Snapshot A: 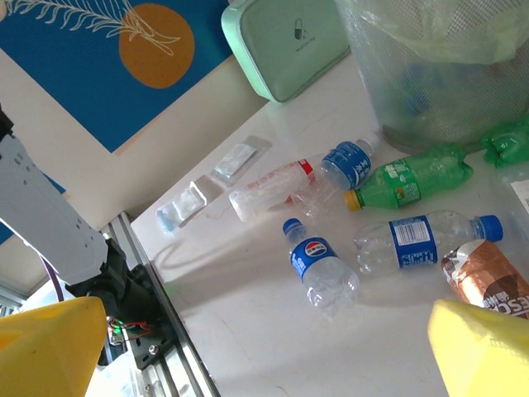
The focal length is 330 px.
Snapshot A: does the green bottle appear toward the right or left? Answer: right
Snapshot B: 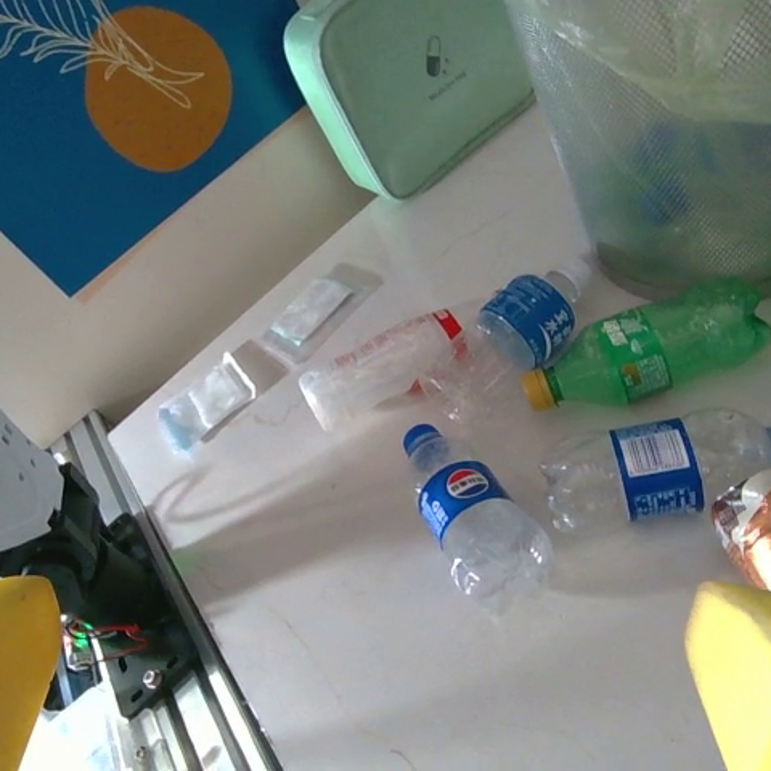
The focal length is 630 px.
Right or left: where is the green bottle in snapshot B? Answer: right
